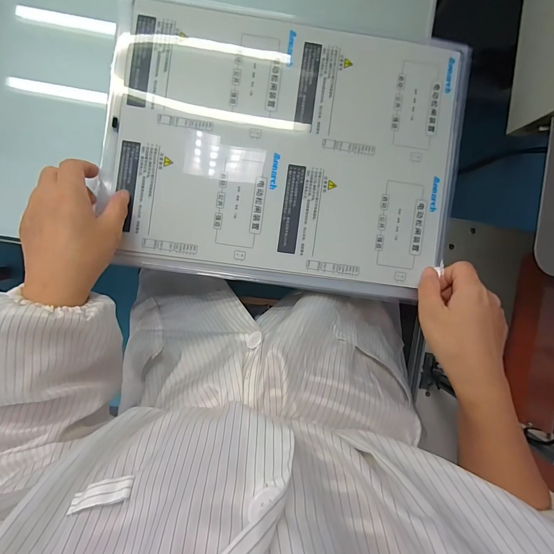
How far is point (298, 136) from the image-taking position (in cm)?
35.4

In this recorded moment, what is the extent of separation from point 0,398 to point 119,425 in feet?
0.339

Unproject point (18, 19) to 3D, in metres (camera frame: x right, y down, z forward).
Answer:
(-0.369, -0.367, 0.437)

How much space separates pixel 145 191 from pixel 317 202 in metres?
0.188

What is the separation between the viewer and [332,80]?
0.355 m

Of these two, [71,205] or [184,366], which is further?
[184,366]

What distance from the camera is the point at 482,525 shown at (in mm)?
185

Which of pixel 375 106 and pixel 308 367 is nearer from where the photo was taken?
pixel 308 367

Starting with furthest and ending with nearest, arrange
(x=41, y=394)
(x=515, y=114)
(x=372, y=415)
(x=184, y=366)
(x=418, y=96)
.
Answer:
(x=515, y=114)
(x=418, y=96)
(x=184, y=366)
(x=372, y=415)
(x=41, y=394)

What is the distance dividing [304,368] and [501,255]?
22.61 inches

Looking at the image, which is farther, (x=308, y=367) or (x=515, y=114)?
(x=515, y=114)

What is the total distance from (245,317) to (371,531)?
0.219 metres

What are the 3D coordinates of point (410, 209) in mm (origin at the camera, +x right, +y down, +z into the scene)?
(150, -77, 369)

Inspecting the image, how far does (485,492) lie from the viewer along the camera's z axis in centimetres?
19.3

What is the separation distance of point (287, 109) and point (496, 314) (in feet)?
0.973

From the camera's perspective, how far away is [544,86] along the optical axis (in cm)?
38.3

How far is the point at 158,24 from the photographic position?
1.109ft

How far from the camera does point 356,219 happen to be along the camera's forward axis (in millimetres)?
365

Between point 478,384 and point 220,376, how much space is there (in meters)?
0.226

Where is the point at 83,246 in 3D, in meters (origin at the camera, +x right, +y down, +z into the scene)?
(-0.162, -0.026, 0.267)

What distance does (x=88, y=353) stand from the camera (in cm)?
27.8

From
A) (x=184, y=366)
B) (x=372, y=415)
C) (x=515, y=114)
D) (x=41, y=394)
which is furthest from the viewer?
(x=515, y=114)

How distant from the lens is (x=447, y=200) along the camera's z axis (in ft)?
1.213
